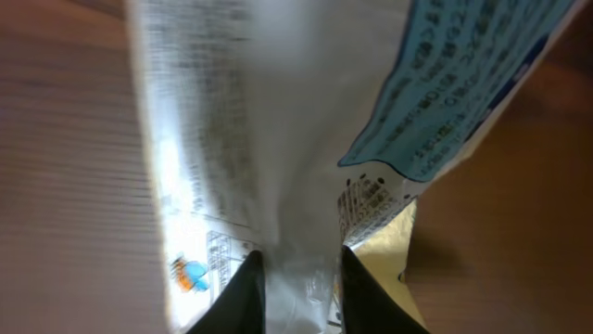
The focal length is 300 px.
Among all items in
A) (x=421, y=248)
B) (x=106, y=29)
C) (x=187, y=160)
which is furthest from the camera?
(x=421, y=248)

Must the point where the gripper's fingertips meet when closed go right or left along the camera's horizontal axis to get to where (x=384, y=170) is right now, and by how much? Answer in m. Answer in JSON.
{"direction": "right", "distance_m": 0.040}

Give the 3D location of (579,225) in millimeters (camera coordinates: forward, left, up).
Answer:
(153, -146, -31)

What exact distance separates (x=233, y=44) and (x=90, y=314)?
14.6cm

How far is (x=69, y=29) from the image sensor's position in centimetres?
10.2

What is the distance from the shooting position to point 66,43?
0.10 meters

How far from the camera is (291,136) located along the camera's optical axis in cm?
12.5

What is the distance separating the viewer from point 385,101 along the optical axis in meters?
0.12

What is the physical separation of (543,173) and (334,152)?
101 millimetres

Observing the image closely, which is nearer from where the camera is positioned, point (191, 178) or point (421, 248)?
point (191, 178)

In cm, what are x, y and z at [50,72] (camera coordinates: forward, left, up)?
(10.6, 8.7, 3.3)

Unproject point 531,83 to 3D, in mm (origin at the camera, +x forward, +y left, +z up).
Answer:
(124, -99, 34)

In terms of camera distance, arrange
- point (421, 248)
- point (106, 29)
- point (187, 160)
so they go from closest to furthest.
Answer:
point (106, 29) < point (187, 160) < point (421, 248)

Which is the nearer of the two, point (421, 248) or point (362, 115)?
point (362, 115)

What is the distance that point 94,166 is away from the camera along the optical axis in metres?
0.12

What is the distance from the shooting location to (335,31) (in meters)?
0.11

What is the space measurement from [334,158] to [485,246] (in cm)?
9.5

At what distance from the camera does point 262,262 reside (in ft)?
0.28

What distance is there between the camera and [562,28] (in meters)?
0.12

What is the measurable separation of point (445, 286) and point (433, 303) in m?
0.01

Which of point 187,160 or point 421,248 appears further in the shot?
point 421,248

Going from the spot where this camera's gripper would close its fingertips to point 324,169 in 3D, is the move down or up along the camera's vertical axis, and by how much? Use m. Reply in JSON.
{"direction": "up", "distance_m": 0.033}

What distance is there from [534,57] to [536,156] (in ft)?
0.15

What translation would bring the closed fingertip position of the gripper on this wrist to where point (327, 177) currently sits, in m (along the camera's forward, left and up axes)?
(0.036, -0.015, 0.030)

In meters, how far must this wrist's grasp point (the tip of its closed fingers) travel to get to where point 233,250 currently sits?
0.05

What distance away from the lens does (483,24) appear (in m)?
0.11
